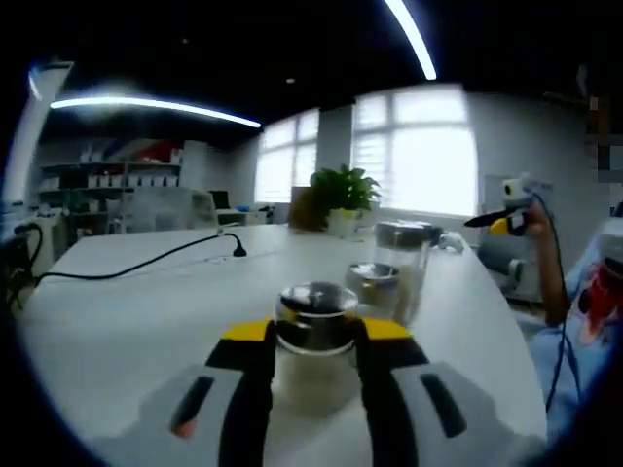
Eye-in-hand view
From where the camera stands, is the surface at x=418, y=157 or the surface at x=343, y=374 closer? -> The surface at x=343, y=374.
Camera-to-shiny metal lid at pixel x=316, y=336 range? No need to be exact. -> About 84 mm.
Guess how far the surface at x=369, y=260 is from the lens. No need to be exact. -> About 552 mm.
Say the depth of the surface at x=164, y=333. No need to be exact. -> About 150 mm.
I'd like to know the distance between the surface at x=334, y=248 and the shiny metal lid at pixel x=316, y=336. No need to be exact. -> About 606 mm.
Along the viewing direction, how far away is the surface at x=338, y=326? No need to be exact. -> About 87 mm.
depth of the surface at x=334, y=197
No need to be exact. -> About 1028 mm.
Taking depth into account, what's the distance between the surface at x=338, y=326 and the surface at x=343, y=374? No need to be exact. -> About 38 mm.
